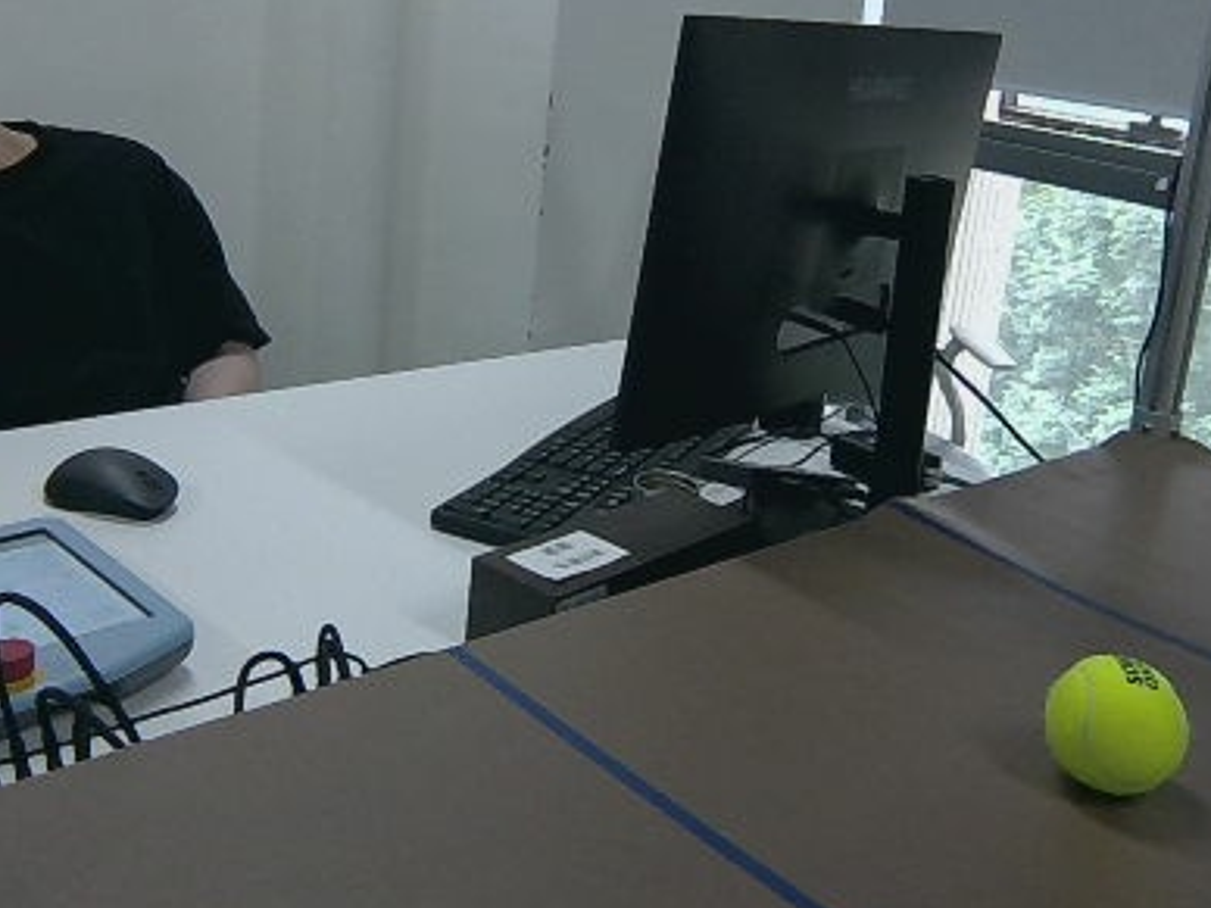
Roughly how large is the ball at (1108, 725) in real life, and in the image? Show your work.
True size ≈ 6.7 cm
Opposite edges: (1047, 725), (1187, 725)
Size in pixels = 1187 - 1047 = 140 px
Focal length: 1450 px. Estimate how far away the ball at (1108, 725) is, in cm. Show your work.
Depth = focal length * true size / size in pixels = 1450 * 6.7 / 140 = 69.4 cm
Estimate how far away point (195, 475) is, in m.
1.251
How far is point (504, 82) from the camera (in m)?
2.388
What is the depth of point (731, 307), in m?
1.085
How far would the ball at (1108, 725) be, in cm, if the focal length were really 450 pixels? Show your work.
Depth = focal length * true size / size in pixels = 450 * 6.7 / 140 = 21.5 cm
